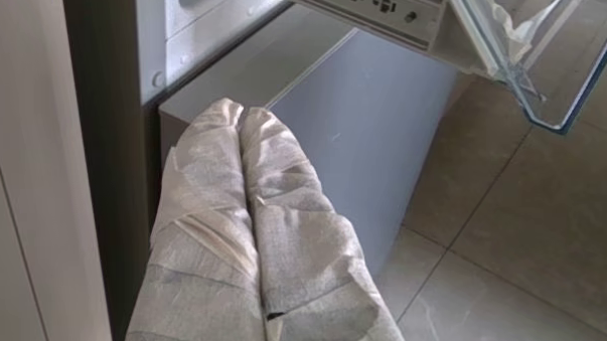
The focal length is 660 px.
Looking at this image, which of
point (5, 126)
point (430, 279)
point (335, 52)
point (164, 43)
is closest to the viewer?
point (5, 126)

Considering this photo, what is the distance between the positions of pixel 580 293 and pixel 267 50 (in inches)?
43.03

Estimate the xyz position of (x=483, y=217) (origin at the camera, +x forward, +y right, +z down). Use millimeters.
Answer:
(1465, 364, 98)

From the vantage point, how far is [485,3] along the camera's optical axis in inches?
14.10

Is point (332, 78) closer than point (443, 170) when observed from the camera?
Yes

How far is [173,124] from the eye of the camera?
0.417 m

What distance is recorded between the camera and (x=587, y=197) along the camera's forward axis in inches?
60.84

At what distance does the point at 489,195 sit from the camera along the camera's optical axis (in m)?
1.509

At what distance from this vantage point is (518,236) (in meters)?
1.440

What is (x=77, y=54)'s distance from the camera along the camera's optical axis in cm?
39.2

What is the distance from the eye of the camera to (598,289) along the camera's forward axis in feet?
4.533

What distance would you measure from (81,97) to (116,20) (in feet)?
0.231

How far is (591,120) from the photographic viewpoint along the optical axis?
171.4 cm

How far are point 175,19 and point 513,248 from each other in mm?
1146

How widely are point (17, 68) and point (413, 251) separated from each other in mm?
1125

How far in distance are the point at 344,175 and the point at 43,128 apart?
370 mm

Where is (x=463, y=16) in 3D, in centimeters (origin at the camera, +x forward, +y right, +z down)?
(35.6, 7.9, -7.9)

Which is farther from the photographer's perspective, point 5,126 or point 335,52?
point 335,52

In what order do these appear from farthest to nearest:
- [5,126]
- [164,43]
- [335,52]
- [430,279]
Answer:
[430,279] > [335,52] > [164,43] > [5,126]

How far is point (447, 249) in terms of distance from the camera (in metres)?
1.391

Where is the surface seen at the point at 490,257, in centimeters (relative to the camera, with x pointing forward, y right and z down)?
(139.6, 36.0, 17.1)

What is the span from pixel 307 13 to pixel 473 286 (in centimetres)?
94.7
